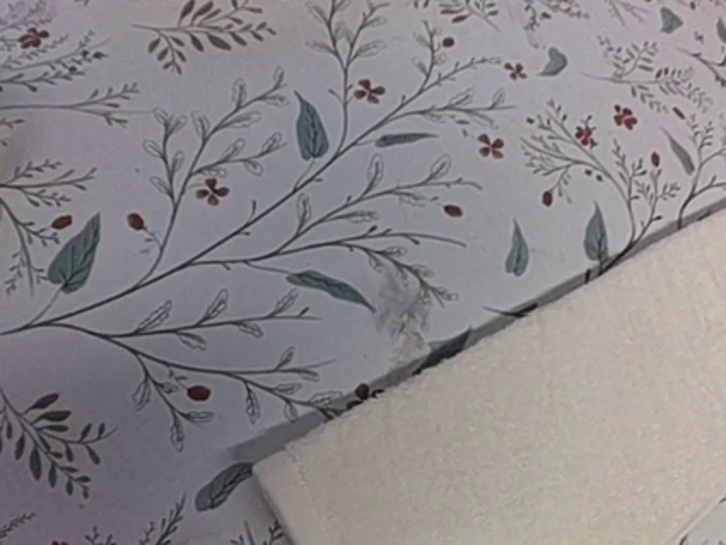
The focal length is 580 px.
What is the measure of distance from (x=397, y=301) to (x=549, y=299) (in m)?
0.07

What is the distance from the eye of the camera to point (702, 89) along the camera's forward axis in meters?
0.32

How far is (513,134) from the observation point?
0.885ft

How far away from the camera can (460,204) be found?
250 mm

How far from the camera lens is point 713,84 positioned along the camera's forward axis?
1.070 ft

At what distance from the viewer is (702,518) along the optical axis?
0.725ft

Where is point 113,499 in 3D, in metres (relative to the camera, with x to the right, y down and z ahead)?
(-0.089, 0.078, 0.182)

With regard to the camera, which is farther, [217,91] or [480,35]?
[480,35]

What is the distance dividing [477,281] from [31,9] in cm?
25.4

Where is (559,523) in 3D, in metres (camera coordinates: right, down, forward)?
(0.077, 0.101, 0.209)

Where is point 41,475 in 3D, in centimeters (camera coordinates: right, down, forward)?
(-11.6, 7.0, 17.9)

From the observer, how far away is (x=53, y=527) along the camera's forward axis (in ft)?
0.57

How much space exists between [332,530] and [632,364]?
0.15m

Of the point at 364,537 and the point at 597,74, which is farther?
the point at 597,74

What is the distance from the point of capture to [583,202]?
0.869ft

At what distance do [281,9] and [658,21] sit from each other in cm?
25.3

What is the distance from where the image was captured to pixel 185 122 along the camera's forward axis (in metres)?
0.24

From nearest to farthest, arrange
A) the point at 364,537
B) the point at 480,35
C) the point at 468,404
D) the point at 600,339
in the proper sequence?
the point at 364,537 < the point at 468,404 < the point at 600,339 < the point at 480,35

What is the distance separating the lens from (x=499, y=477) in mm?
212

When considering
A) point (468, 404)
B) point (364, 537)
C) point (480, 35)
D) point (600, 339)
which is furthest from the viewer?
point (480, 35)

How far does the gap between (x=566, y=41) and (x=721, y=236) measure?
0.462 feet

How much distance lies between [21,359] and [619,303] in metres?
0.25

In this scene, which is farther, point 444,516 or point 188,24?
point 188,24
